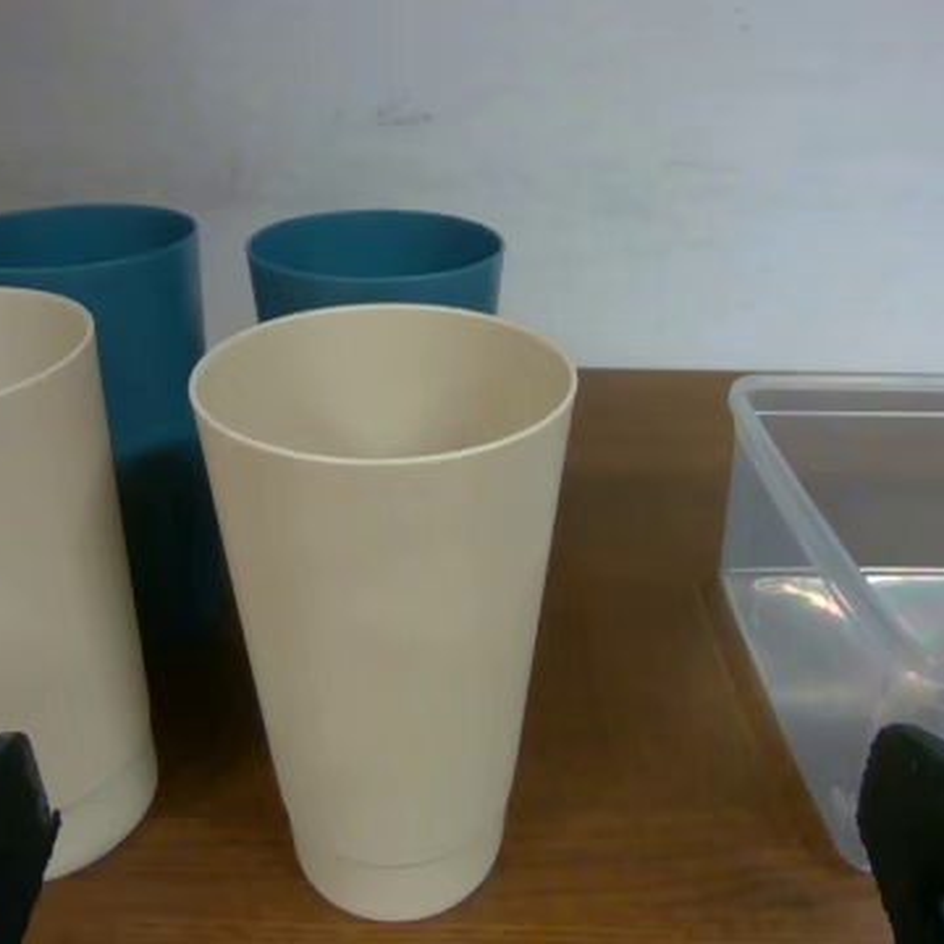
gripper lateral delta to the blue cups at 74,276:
Left: 0.123 metres.
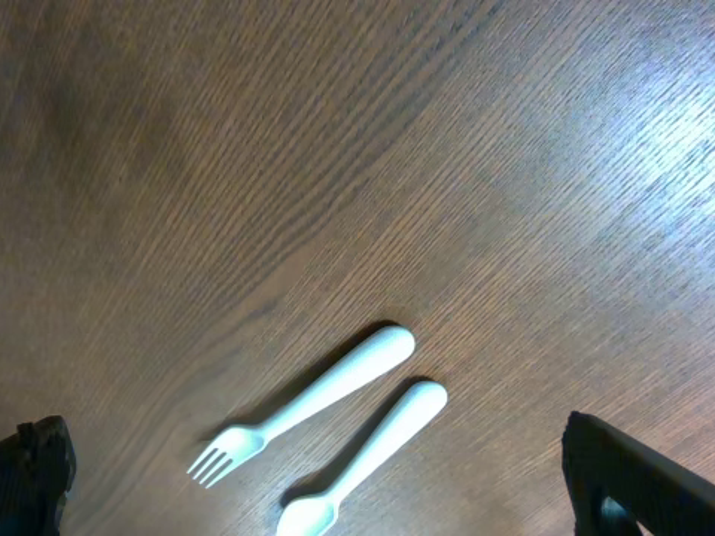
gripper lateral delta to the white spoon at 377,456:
Right: 0.041 metres.
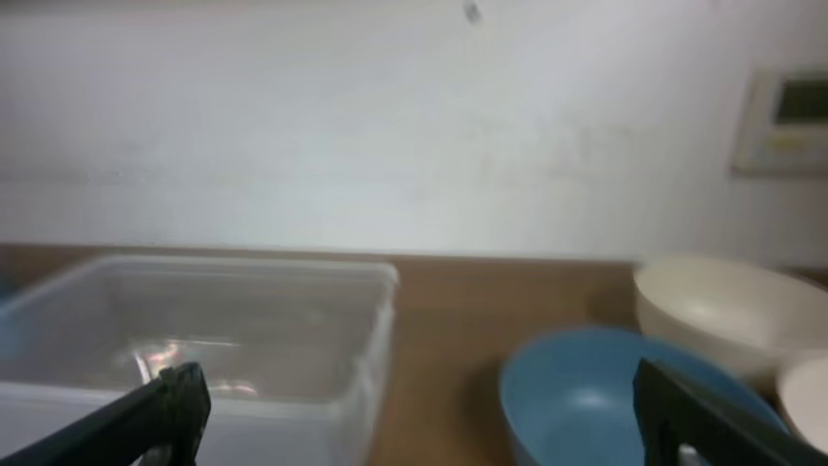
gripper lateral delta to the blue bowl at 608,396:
Right: 0.162 metres.
